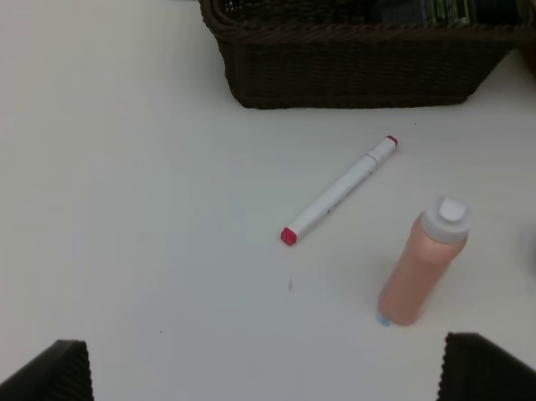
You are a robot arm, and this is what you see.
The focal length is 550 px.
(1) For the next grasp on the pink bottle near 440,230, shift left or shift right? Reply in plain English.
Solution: With the gripper as reference, the pink bottle near 440,230 sits to the right.
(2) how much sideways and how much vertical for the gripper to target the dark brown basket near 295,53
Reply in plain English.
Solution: The lateral and vertical move bringing the gripper in line with the dark brown basket near 295,53 is 3.7 cm to the right and 2.1 cm up.
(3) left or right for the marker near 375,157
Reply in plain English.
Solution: Relative to the gripper, the marker near 375,157 is on the right.
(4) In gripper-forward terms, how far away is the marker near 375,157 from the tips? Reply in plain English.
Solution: Depth-wise, along the approach, the marker near 375,157 lies in front of the fingers by 38.8 cm.
